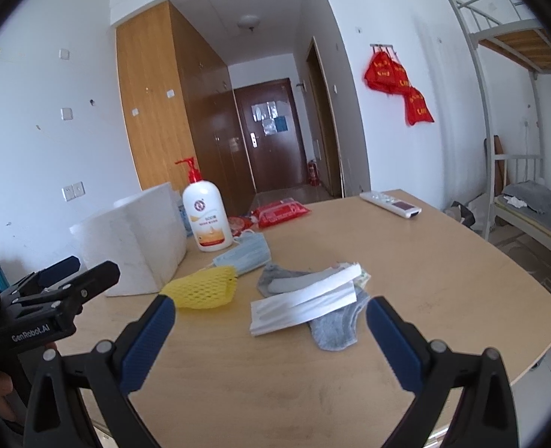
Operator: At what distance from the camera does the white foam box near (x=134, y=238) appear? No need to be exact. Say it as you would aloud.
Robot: twelve inches
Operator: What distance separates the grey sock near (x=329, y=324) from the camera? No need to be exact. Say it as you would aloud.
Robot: eight inches
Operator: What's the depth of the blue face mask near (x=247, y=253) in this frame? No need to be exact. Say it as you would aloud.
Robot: fifteen inches
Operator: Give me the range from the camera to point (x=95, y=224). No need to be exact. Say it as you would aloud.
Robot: twelve inches
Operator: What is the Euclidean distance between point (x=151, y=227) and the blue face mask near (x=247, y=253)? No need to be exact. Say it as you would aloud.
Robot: seven inches
